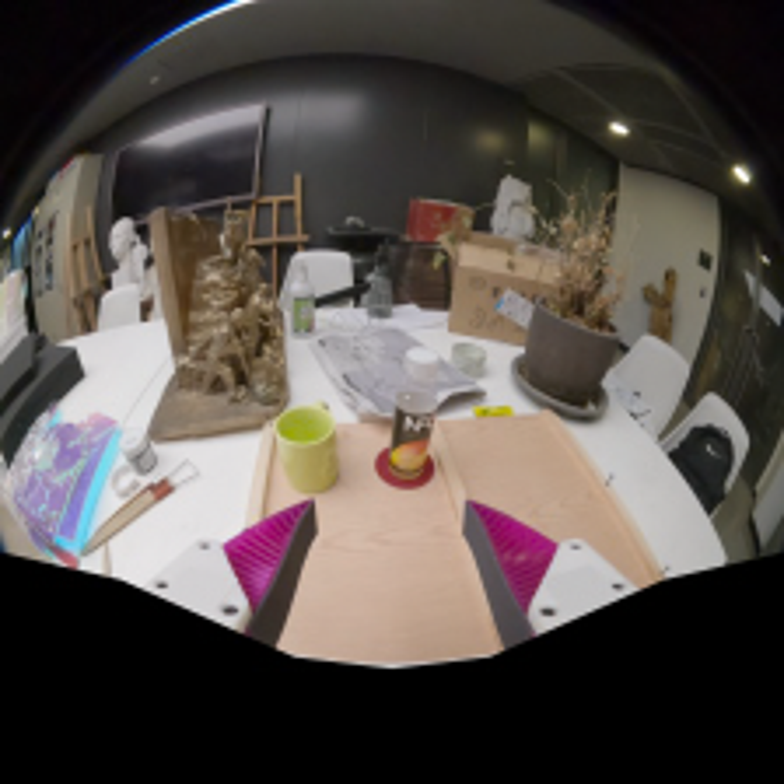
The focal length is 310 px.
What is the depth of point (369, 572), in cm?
30.6
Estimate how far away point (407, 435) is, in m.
0.387
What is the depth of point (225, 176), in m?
1.567
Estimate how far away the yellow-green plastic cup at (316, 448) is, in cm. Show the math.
Actual size: about 6.5 cm
Edges: (282, 452), (335, 447)
Size in the image = sqrt((335 - 282)^2 + (452 - 447)^2) = 53 px
Distance = focal length * actual size / size in the image = 310 * 6.5 / 53 = 38.0 cm
